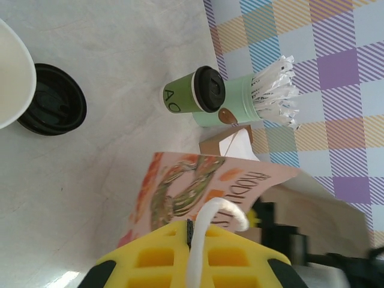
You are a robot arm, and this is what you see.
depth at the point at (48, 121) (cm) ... 29.0
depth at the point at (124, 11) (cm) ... 43.9
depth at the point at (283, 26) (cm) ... 64.4
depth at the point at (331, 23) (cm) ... 58.4
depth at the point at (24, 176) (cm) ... 29.5
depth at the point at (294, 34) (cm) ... 63.7
